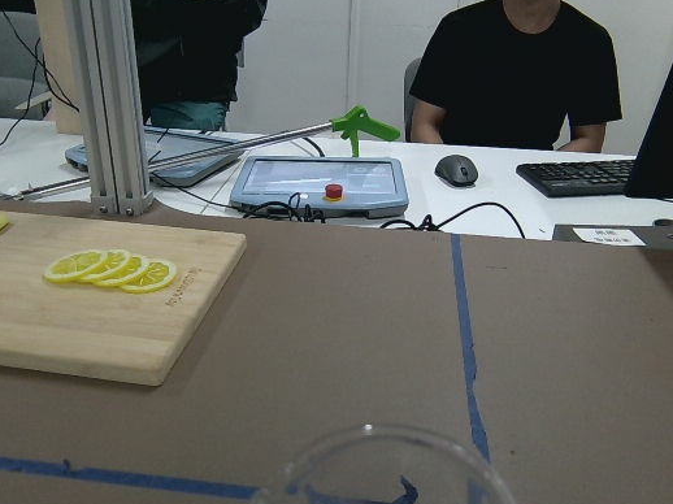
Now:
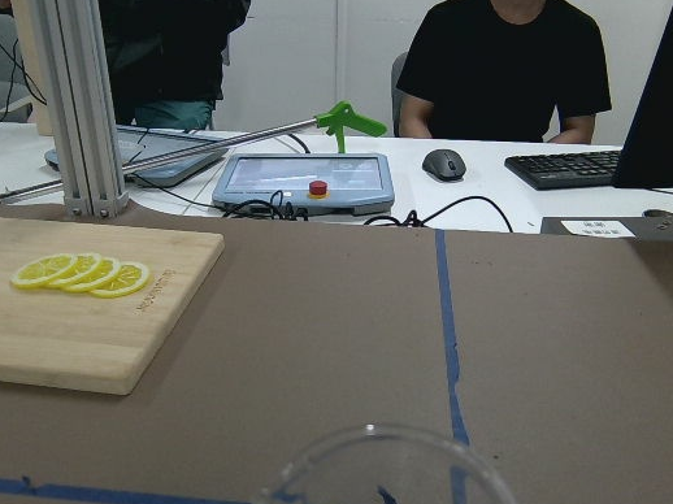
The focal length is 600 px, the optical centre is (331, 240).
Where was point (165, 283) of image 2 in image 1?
[192, 281]
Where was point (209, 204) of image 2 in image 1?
[226, 204]
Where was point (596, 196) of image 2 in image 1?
[607, 205]
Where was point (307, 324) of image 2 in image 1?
[328, 322]
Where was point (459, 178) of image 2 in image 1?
[471, 184]
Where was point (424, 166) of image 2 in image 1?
[436, 172]
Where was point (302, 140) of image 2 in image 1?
[316, 144]
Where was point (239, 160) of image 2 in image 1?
[256, 162]
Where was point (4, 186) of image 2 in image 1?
[27, 183]
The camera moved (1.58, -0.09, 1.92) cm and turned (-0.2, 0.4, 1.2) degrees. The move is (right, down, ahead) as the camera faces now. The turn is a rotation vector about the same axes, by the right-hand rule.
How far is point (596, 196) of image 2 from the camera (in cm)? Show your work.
Match in image 1: (607, 205)
Lens distortion: small
With the camera's turn undone = (607, 205) rotated by (0.2, -0.4, -1.2) degrees = (601, 197)
Parallax in x = 601 - 596 = 5 px, too small to triangulate
Depth by eye ≈ 105.3 cm
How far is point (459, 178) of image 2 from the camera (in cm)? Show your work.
Match in image 1: (471, 184)
Lens distortion: small
With the camera's turn undone = (471, 184) rotated by (0.2, -0.4, -1.2) degrees = (465, 179)
Parallax in x = 465 - 459 = 6 px, too small to triangulate
Depth by eye ≈ 112.3 cm
